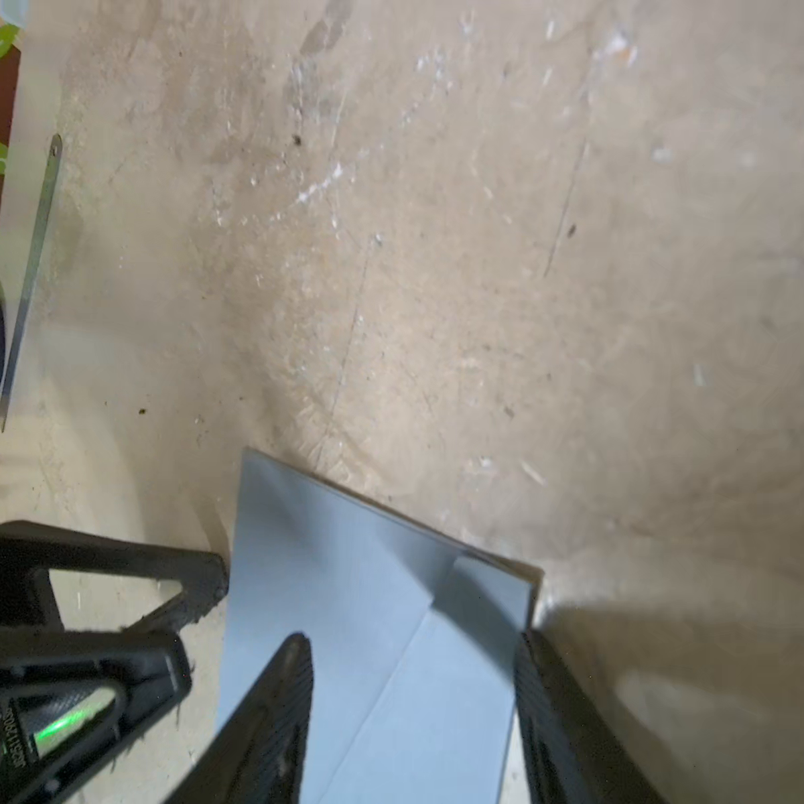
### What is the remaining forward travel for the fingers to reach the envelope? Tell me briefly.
I'd say 1.8 cm.

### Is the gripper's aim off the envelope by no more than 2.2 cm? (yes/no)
yes

